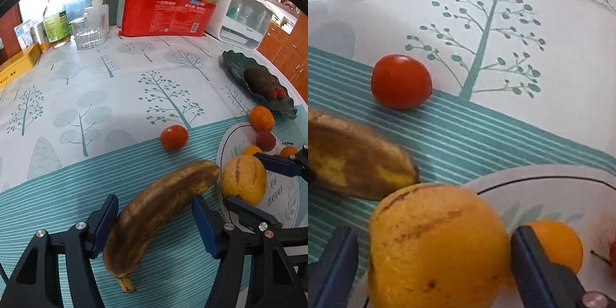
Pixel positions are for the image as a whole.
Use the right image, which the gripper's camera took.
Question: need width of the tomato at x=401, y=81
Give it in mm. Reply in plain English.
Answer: Looks like 30 mm.

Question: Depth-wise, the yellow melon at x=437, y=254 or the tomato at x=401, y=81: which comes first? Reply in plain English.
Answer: The closer one is the yellow melon.

